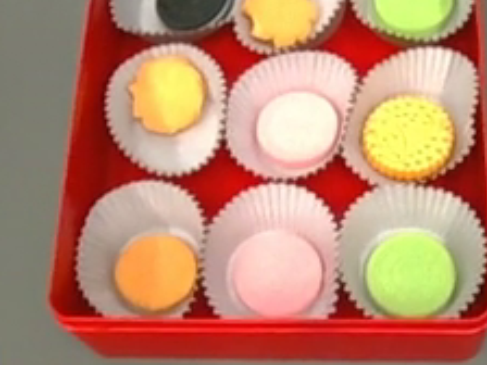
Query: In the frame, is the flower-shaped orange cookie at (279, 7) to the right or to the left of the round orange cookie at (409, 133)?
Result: left
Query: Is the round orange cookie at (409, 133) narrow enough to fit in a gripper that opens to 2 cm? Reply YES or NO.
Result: NO.
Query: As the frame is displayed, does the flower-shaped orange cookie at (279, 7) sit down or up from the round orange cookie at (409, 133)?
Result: up
